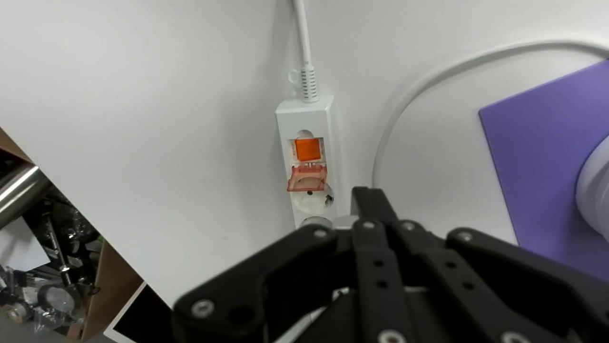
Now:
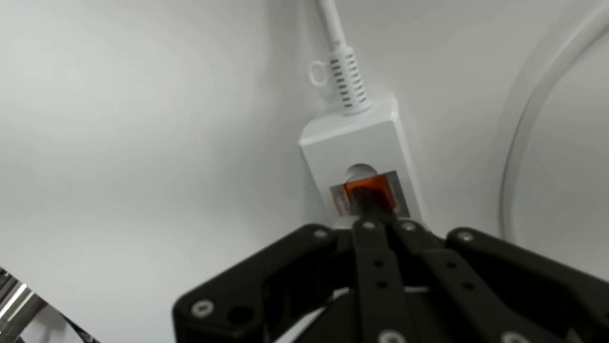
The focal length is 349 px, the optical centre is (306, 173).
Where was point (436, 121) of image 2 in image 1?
[353, 116]
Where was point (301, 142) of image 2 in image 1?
[277, 111]
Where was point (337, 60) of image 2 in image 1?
[304, 71]
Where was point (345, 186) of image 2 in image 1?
[295, 141]
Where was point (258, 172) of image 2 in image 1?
[245, 126]
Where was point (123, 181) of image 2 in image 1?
[153, 115]
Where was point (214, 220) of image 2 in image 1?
[210, 153]
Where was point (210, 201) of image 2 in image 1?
[210, 139]
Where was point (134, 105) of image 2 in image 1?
[175, 68]
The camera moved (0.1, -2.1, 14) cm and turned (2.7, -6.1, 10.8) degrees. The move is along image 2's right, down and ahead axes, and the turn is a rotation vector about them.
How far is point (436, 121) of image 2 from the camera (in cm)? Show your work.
In image 1: (353, 116)
Lens distortion: small
Without the rotation = (353, 116) rotated by (-2.7, 6.1, -10.8) degrees = (381, 120)
Parallax in x = 381 − 436 = -55 px
Pixels from centre = 381 − 306 = 75 px
Depth = (focal length × move right − pixels from centre × move ahead) / parallax = (349 × 0.1 − 75 × 14) / (-55) = (34.9 − 1050) / (-55) = -1015.1 / (-55) = 18.5 cm
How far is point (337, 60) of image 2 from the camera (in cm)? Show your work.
In image 1: (304, 71)
Lens distortion: small
Without the rotation = (304, 71) rotated by (-2.7, 6.1, -10.8) degrees = (323, 87)
Parallax in y = 87 − 60 = 27 px
Pixels from centre = 87 − 173 = -86 px
Depth = (focal length × move down − pixels from centre × move ahead) / parallax = (349 × (-2.1) − (-86) × 14) / 27 = (-732.9 − (-1204)) / 27 = 471.1 / 27 = 17.4 cm
